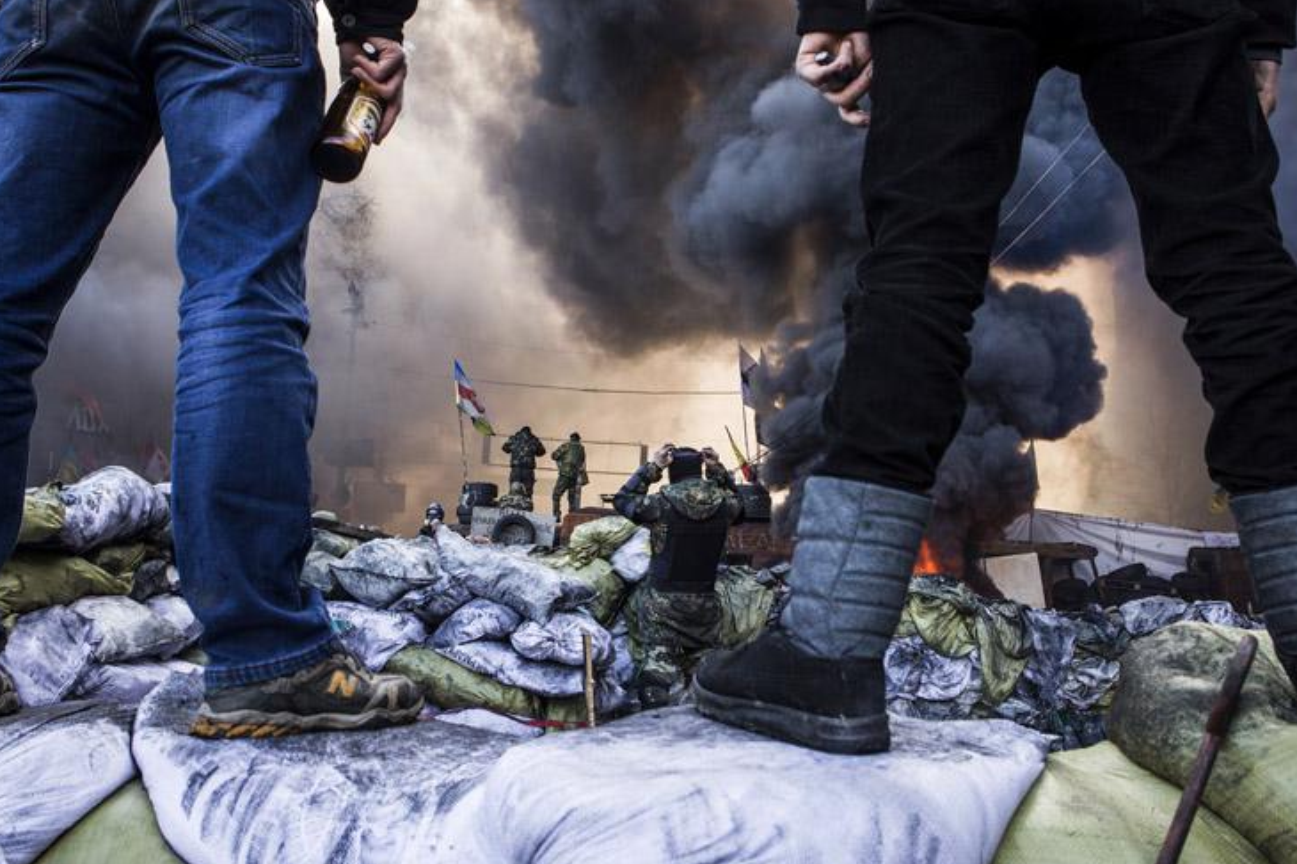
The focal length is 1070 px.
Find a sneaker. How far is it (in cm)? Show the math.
Pixel: (310, 703)
Edge pixels: (194, 719), (420, 692)
Size in the image = √((420 − 194)² + (719 − 692)²) = 228 px
Physical size ≈ 27.1 cm
Distance from the camera = focal length × physical size ÷ size in the image = 1070 × 27.1 ÷ 228 = 127.2 cm
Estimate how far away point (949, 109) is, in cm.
128.3
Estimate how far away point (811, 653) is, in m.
1.164
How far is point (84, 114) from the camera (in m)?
1.412
